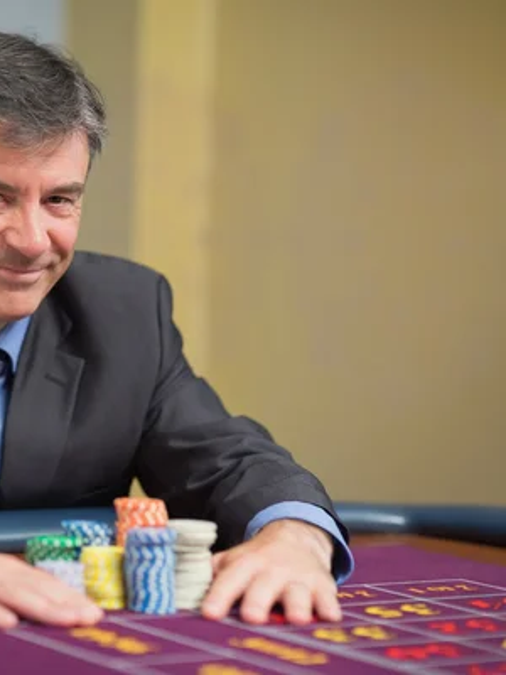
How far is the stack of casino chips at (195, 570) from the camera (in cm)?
183.0
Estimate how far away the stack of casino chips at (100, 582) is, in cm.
180.5
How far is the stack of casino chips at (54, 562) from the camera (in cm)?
188.9
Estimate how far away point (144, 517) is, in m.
1.97
